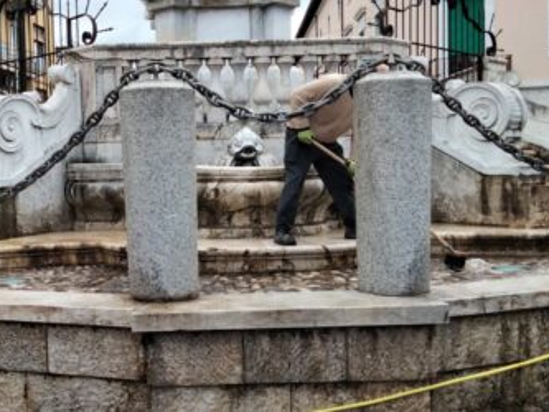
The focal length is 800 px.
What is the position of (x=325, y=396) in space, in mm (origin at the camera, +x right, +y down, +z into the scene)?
(257, 975, 4150)

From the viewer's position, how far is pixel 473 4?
24.9 metres

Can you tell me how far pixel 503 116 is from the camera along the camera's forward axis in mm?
7669

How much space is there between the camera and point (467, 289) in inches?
176

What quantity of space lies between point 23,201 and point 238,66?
2.39 meters

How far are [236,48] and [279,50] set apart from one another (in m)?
0.40

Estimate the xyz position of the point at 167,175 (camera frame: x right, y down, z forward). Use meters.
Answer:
(-0.55, -0.16, 4.11)

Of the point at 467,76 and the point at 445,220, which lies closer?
the point at 445,220

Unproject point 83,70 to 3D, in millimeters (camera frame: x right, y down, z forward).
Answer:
(-1814, -1295, 7455)

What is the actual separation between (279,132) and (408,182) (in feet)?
11.5

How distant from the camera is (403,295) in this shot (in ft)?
14.0

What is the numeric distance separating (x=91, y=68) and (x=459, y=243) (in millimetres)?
3637

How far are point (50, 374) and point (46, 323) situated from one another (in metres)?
0.29

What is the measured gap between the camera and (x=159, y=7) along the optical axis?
8.85m

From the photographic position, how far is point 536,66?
969 inches

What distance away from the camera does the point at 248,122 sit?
7.51 m

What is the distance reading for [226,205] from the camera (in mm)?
6342

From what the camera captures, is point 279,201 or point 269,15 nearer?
point 279,201

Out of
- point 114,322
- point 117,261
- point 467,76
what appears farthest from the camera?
point 467,76

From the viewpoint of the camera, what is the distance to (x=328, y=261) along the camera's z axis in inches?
226

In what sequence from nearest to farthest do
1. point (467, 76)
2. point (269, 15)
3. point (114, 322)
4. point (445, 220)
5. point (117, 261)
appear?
1. point (114, 322)
2. point (117, 261)
3. point (445, 220)
4. point (269, 15)
5. point (467, 76)

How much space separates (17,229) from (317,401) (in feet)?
11.1

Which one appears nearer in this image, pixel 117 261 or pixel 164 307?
pixel 164 307
